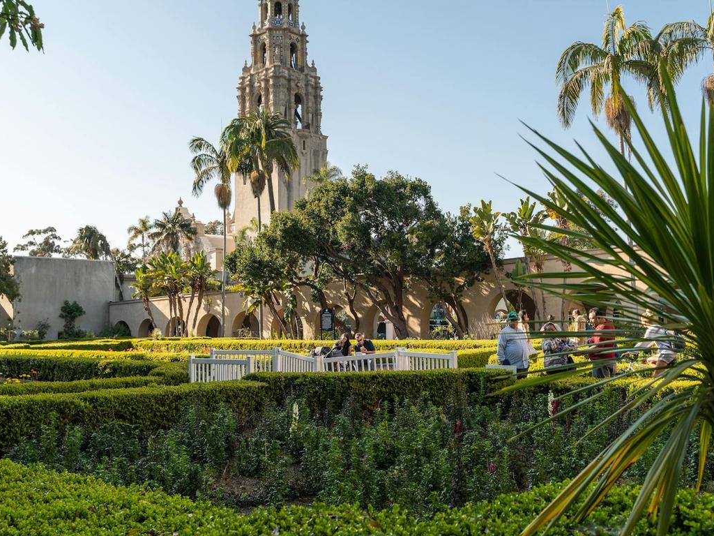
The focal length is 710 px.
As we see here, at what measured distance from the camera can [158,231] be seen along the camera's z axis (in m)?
54.1

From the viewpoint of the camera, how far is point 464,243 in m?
28.8

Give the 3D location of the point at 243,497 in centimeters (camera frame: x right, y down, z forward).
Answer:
(-83, 168, 521)

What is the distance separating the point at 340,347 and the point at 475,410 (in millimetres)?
4430

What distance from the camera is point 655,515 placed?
3044mm

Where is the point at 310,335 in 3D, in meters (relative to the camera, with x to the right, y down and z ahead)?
(-2.44, 3.54, 37.46)

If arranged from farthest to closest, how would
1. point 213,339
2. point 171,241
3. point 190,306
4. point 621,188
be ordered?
point 171,241, point 190,306, point 213,339, point 621,188

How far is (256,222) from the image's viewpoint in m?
43.1

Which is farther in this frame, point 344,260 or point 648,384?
point 344,260

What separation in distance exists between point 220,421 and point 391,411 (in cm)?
327

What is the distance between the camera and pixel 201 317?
44630mm

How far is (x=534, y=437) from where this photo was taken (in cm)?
611

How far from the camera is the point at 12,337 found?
145ft

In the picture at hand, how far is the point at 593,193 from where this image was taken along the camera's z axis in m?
2.02

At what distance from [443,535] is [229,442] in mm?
4023

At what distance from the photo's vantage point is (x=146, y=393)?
8.18 m

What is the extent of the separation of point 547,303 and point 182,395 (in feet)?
71.6

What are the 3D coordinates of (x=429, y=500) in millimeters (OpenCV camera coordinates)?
(485, 1558, 4778)

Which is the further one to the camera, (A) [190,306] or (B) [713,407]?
(A) [190,306]

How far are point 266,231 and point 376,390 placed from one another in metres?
22.9

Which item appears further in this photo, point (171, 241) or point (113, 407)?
point (171, 241)

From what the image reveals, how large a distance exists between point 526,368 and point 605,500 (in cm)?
490

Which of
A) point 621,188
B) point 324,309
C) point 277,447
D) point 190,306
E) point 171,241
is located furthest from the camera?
point 171,241
